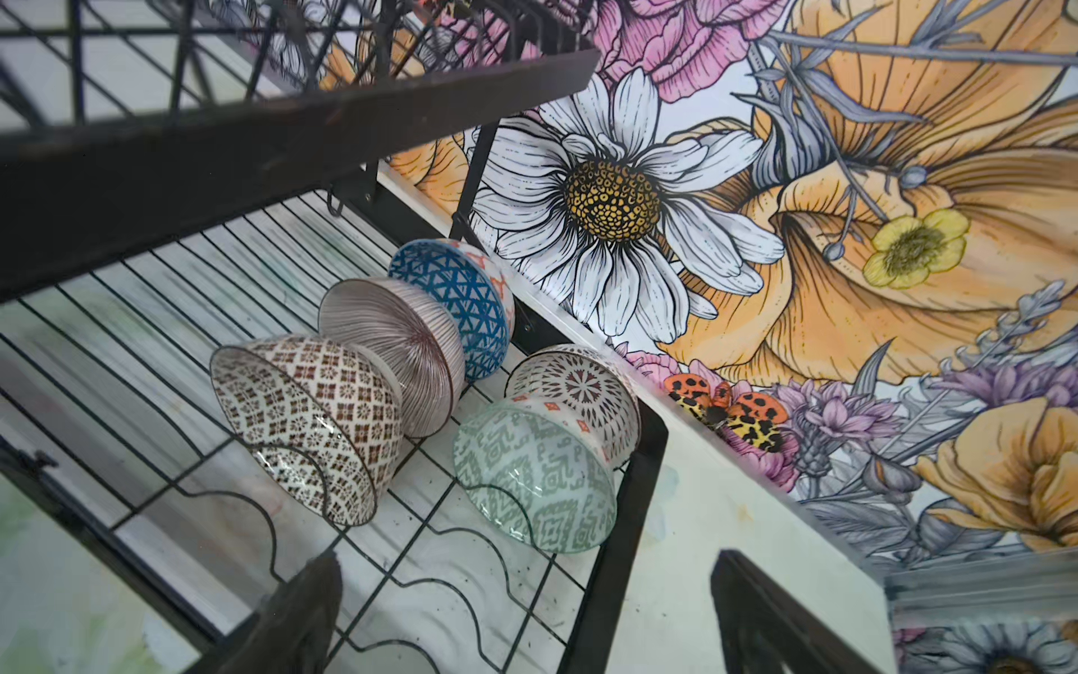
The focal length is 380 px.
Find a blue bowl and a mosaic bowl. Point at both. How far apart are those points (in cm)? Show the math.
Blue bowl: at (428, 263), depth: about 28.4 cm
Mosaic bowl: at (301, 373), depth: about 17.6 cm
Gap in the image plane: about 7.9 cm
Depth gap = 28.4 - 17.6 = 10.8 cm
Straight-line distance = sqrt(gap in the image plane^2 + depth gap^2) = sqrt(7.9^2 + 10.8^2) = 13.4 cm
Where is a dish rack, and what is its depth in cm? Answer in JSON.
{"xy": [144, 300], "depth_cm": 26.9}
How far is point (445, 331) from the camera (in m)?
0.238
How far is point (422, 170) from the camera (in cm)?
48.9
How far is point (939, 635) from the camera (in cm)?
43.6
